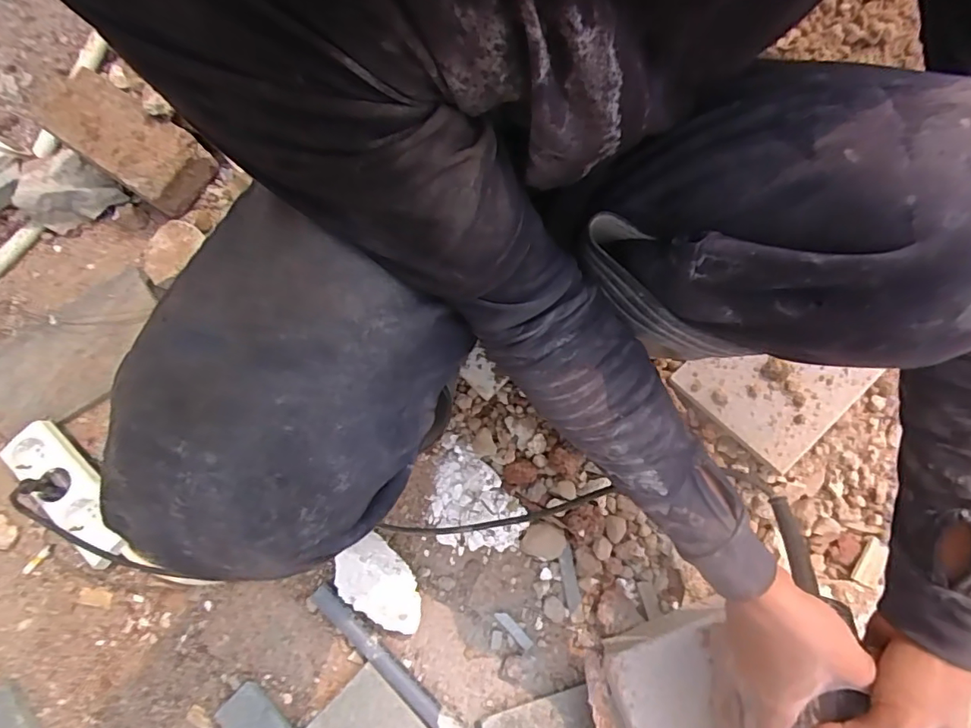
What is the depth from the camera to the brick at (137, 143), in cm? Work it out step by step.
Edges: (41, 82), (200, 197)
Actual size across the view ~ 27.3 cm
Apparent size = sqrt((200 - 41)**2 + (197 - 82)**2) = 196 px
Focal length ~ 500 px
Distance = focal length * actual size / apparent size = 500 * 27.3 / 196 = 69.6 cm
